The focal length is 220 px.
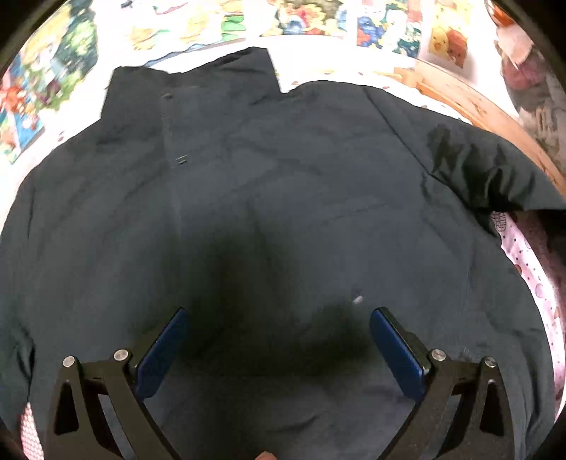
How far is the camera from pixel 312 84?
0.732 ft

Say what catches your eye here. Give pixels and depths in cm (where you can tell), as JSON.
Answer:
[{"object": "pink fruit-print bed sheet", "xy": [527, 255]}, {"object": "large dark navy fabric jacket", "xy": [283, 197], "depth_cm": 16.3}]

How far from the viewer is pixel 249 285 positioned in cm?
13.5

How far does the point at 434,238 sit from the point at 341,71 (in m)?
0.41

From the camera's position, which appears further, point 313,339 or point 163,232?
point 163,232

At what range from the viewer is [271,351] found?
0.384ft

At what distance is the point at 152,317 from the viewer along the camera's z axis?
120 mm

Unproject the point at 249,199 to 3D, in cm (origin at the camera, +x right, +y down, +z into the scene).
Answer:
(-2.3, -3.6, 16.4)

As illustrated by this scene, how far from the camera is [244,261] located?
14.2cm

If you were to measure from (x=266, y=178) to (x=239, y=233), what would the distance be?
0.176 ft

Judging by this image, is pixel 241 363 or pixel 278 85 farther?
pixel 278 85

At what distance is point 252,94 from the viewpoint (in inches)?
8.47

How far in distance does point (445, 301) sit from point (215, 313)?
0.16 metres

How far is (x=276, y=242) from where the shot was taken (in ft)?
0.48

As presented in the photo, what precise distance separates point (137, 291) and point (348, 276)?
142mm

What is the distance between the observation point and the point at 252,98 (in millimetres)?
217

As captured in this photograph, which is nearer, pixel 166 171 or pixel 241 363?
pixel 241 363

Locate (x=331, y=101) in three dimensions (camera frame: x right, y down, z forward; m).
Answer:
(0.060, -0.167, 0.207)
